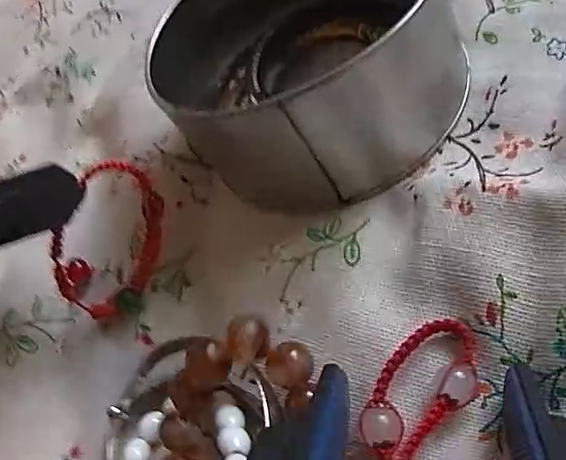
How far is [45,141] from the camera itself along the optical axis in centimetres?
30.4

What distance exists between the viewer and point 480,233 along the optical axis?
12.4 centimetres

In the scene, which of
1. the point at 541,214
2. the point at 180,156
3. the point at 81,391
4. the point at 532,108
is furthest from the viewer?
the point at 180,156

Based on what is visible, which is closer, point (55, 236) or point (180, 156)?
point (55, 236)

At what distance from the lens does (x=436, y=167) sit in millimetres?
151

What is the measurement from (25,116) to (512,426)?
1.075ft

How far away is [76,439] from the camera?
0.157 metres

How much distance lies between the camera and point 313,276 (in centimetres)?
14.8

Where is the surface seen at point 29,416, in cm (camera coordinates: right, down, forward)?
(-9.2, 6.1, 16.4)

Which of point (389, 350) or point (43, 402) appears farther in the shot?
point (43, 402)

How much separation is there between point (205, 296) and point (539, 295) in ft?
0.327

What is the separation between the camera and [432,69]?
0.140m

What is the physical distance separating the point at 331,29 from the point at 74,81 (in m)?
0.191

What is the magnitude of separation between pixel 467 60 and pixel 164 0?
246 millimetres

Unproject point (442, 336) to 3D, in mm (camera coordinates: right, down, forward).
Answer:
(37, 25, 118)

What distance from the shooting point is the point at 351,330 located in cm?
13.2

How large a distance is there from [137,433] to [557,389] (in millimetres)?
114

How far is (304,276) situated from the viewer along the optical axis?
150 millimetres

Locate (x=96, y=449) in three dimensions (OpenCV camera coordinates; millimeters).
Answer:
(-62, 66, 152)

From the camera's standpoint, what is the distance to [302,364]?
0.127m

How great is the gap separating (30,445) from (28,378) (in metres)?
0.024

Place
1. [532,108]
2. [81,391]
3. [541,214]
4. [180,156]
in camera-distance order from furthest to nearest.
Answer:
[180,156] → [81,391] → [532,108] → [541,214]

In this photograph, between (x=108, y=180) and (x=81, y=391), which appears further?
(x=108, y=180)
